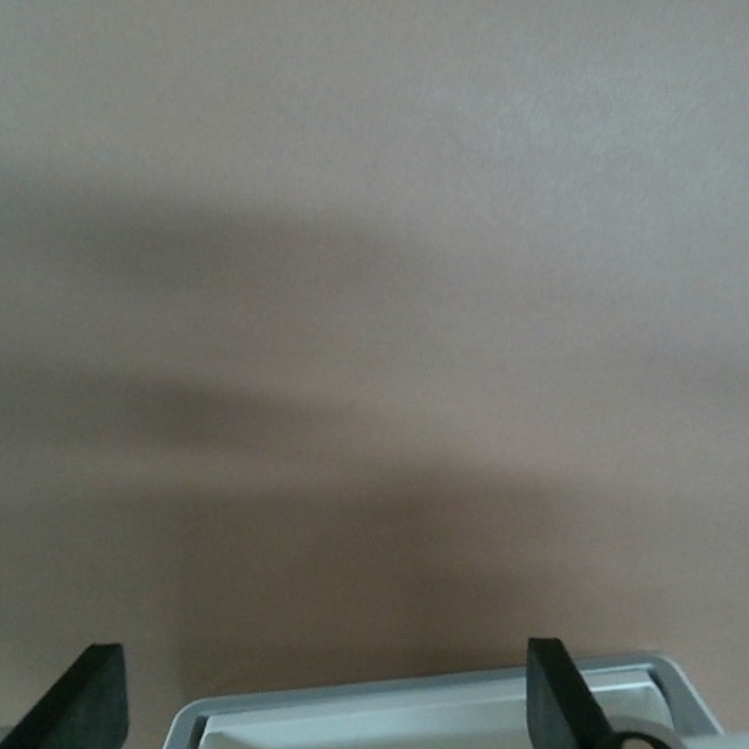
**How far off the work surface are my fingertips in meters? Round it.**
0.18 meters

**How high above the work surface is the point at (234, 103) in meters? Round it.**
0.00 meters

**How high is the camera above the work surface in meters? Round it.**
0.32 meters

